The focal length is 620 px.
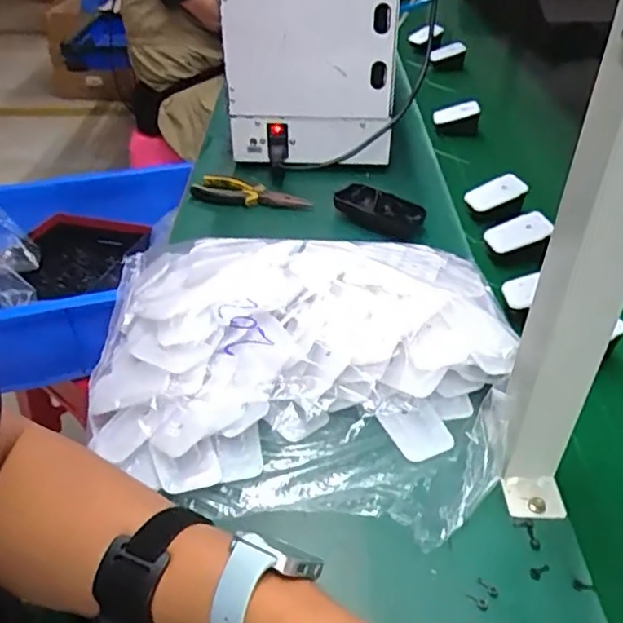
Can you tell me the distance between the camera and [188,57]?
4.791ft

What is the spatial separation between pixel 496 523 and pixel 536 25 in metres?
1.681

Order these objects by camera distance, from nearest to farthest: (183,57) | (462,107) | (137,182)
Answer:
(462,107) → (137,182) → (183,57)

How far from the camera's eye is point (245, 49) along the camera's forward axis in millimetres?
773

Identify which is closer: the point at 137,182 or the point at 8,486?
the point at 8,486

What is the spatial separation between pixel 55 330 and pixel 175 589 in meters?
0.613

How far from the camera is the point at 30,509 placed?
35.9cm

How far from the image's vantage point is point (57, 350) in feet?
2.848

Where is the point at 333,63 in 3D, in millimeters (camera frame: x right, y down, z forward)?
(28, -307, 772)

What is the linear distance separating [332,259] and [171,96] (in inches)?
44.34

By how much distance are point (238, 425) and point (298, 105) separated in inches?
19.09

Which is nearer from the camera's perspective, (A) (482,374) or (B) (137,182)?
(A) (482,374)

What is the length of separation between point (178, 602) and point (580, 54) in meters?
1.792

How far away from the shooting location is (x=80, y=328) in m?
0.850

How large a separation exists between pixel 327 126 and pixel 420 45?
1.914 feet

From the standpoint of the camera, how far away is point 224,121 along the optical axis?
0.923 meters

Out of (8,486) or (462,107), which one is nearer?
(8,486)

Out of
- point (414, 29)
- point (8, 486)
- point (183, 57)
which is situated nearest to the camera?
point (8, 486)

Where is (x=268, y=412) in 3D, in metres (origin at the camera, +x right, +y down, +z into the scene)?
(-0.033, 0.079, 0.485)

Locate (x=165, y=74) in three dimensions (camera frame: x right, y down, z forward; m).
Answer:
(-0.353, -0.571, 1.509)

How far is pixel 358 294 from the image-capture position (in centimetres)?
52.1

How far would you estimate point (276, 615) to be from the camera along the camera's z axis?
0.296 meters

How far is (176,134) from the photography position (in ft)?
5.107
